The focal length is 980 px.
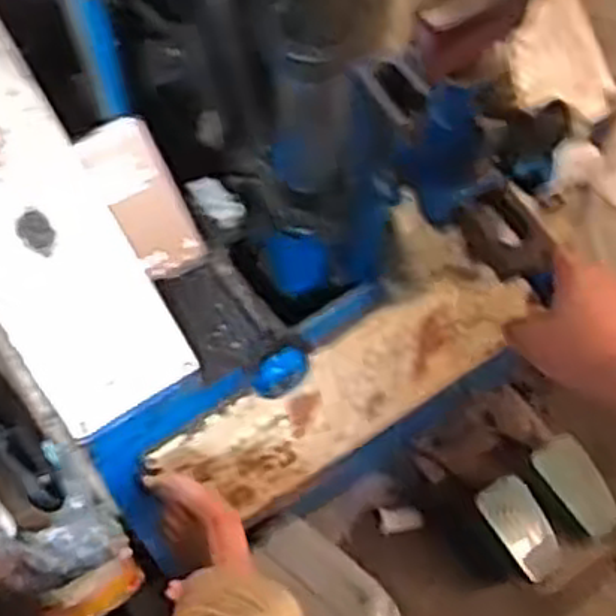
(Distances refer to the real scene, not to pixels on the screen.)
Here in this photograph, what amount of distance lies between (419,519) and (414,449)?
0.10 meters

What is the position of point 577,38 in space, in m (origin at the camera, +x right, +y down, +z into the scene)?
(0.275, -0.274, 1.018)

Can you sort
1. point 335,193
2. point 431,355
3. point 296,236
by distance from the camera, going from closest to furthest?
point 335,193 → point 296,236 → point 431,355

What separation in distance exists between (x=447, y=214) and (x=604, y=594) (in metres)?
0.97

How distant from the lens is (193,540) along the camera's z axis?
0.91 meters

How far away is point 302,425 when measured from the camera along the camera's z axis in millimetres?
1102

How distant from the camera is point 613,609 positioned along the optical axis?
1454 millimetres

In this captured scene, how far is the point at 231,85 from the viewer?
1.03 meters

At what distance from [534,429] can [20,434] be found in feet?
2.52

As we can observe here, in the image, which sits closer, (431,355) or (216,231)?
(216,231)

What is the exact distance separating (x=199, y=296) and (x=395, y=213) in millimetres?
207

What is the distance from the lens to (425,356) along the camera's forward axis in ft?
3.84

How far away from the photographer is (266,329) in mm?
954

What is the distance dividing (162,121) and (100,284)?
50.7 cm

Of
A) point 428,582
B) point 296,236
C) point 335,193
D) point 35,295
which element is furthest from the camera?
point 428,582

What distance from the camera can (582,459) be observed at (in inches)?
54.92

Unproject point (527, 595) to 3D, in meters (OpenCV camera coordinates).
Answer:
(0.315, 0.414, 1.381)

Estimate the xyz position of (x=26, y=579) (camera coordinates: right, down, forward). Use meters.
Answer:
(-0.329, 0.317, 1.120)

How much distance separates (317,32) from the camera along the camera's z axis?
0.78 m

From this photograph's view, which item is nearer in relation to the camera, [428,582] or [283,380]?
[283,380]

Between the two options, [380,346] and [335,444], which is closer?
[380,346]

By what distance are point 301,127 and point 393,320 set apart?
0.883 feet

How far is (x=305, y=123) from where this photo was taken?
2.904 ft
